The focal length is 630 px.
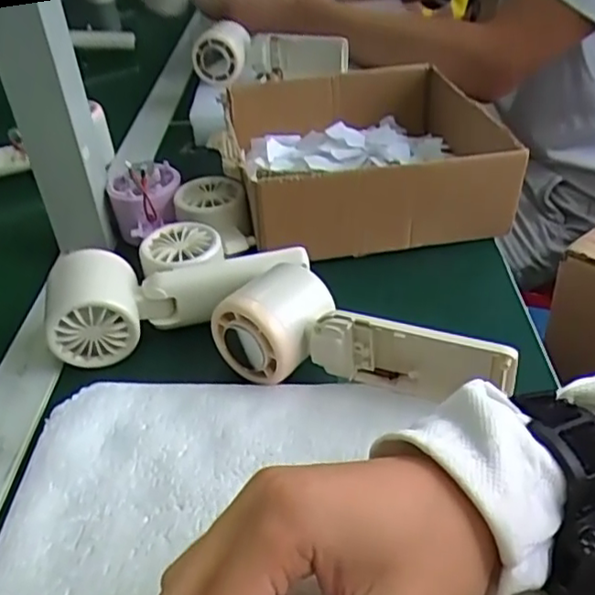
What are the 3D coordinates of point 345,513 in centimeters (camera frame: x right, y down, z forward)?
(1.5, 6.9, 20.0)

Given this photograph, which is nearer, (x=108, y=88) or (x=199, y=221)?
(x=199, y=221)

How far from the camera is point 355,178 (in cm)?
41.6

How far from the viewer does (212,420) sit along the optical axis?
34.2 centimetres

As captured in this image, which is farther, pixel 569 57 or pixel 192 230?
pixel 569 57

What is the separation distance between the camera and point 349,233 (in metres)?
0.46

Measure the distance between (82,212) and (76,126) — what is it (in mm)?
63

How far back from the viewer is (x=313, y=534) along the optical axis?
0.20 m

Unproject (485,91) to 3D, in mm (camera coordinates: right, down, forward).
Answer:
(256, -280, 856)

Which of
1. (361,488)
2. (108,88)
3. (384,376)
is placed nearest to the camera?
(361,488)

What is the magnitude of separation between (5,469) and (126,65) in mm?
698

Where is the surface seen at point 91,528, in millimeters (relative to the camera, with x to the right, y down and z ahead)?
(-97, 109, 297)

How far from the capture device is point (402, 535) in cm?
20.3

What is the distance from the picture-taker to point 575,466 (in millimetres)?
238

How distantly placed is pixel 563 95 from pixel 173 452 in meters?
0.65

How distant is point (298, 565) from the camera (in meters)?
0.20

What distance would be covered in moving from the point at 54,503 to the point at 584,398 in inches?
9.85

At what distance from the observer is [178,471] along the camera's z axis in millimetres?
316

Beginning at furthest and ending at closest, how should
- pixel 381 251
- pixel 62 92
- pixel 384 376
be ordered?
pixel 381 251 → pixel 62 92 → pixel 384 376

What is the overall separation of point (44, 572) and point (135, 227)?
0.856ft

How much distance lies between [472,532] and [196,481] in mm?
147

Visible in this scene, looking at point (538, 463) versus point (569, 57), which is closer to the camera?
point (538, 463)

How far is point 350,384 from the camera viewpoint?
35.8cm
